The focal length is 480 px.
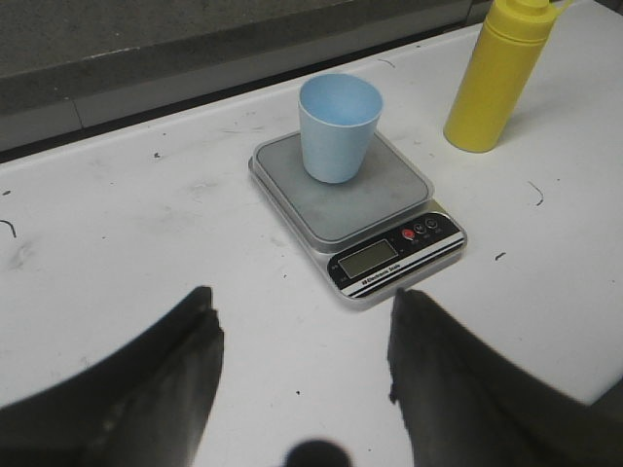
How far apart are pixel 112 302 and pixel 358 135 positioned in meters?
0.252

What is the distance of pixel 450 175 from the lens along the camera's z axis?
53.8cm

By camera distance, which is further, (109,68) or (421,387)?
(109,68)

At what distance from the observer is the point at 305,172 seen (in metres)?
0.470

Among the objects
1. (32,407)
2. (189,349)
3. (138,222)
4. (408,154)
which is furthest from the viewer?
(408,154)

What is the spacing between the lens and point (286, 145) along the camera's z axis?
19.45 inches

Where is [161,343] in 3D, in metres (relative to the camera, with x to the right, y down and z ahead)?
(-0.028, 0.024, 0.088)

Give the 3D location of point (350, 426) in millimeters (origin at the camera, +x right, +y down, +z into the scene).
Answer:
(29, 159, 355)

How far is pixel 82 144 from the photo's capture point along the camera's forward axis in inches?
20.73

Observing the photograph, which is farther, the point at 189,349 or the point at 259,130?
the point at 259,130

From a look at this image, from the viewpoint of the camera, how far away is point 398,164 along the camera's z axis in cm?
49.0

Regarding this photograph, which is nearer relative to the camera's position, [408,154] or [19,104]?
[19,104]

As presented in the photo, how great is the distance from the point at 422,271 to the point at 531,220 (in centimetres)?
15.7

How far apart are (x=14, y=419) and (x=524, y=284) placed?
45.4 cm

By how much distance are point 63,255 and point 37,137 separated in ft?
0.521

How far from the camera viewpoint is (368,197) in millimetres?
456

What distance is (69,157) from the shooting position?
20.20 inches

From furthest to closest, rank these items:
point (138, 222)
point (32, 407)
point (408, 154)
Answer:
point (408, 154), point (138, 222), point (32, 407)

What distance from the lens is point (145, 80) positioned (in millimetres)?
521

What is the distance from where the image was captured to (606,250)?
1.587ft

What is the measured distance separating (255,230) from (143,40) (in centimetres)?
23.0

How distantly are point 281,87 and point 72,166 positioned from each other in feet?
0.884

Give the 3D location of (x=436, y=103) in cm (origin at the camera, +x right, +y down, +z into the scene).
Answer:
(16.3, -14.2, 62.6)
